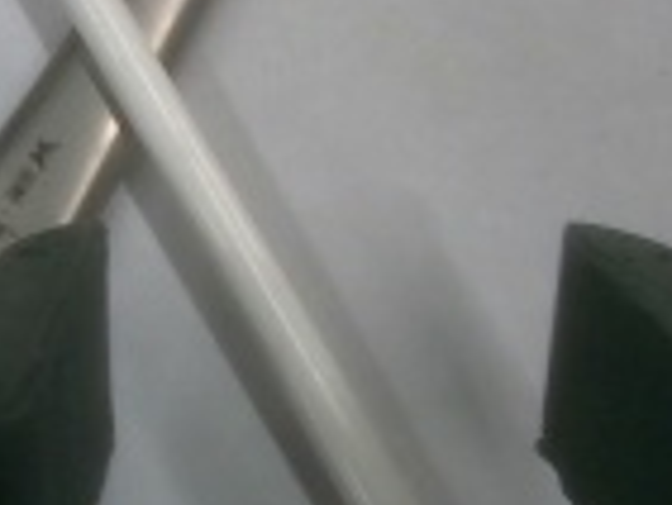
From the viewpoint of this photo, point (412, 135) is 13 cm away.
From the viewpoint of this photo, point (245, 150) is 12 cm away.
The straight-line distance between the white chopstick at pixel (183, 178) and point (307, 59) is 2 cm.
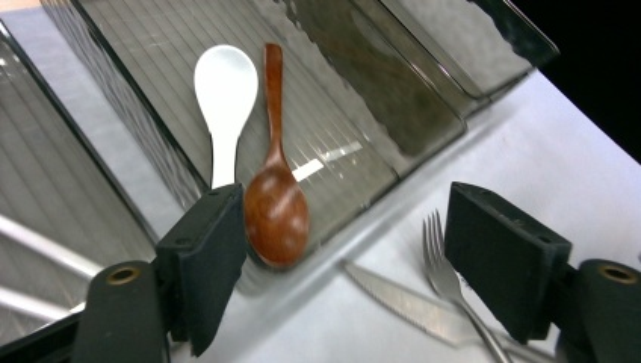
From the viewpoint of this photo, the white spoon at pixel (224, 91) is 22 cm away.
From the viewpoint of this photo, point (268, 218) is 19 cm away.
The straight-line distance between the white spoon at pixel (224, 91) and point (629, 217) is 42 cm.
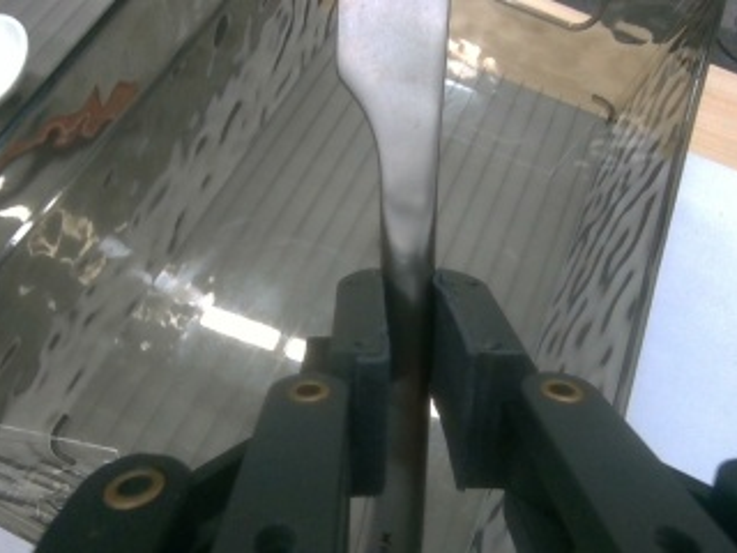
From the viewpoint of this photo, point (406, 35) is 9 cm away.
From the viewpoint of this photo, the knife at pixel (399, 150) is 9 cm away.
The straight-line distance between point (406, 35) and the knife at pixel (399, 150) is 2 cm.
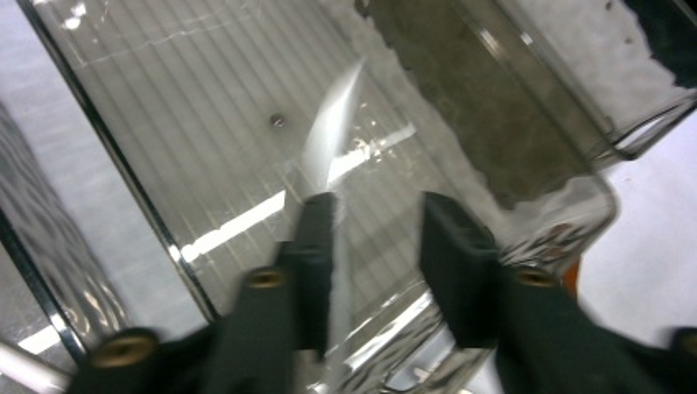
From the viewpoint of this photo, the blurred spoon at pixel (334, 123) is 21 cm away.
From the viewpoint of this photo, point (492, 50) is 17 cm away.
The straight-line distance between point (168, 274) and the blurred spoon at pixel (334, 123) is 12 cm.
